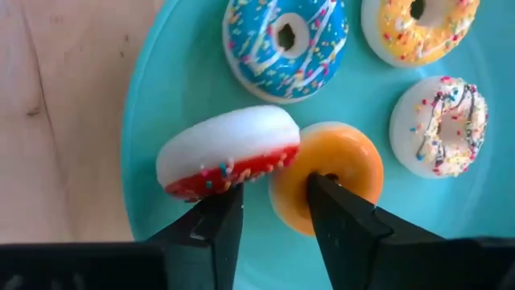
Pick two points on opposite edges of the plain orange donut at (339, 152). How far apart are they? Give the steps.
True span ≈ 4.6 cm
Edges: (271, 200), (376, 148)
Span in the image = √((376 - 271)² + (200 - 148)²) = 117 px
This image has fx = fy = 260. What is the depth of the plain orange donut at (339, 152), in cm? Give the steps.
Distance = focal length × true span / span in the image = 260 × 4.6 / 117 = 10.2 cm
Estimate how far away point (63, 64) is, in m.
0.09
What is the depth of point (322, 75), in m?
0.09
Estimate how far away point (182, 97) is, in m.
0.09
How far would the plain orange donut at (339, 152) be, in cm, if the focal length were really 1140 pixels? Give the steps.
Distance = focal length × true span / span in the image = 1140 × 4.6 / 117 = 44.8 cm
